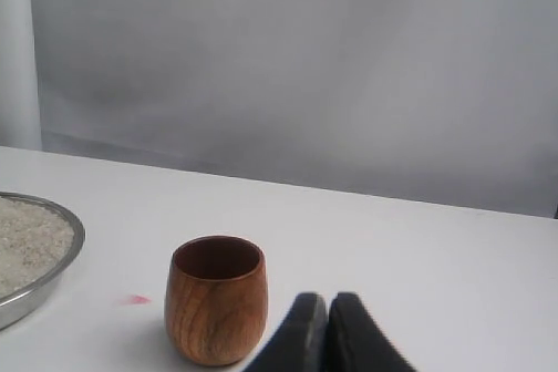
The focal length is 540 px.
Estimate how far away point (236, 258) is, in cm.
42.4
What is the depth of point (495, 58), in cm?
72.4
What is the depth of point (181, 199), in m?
0.659
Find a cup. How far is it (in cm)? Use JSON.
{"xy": [214, 300], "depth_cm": 36.2}
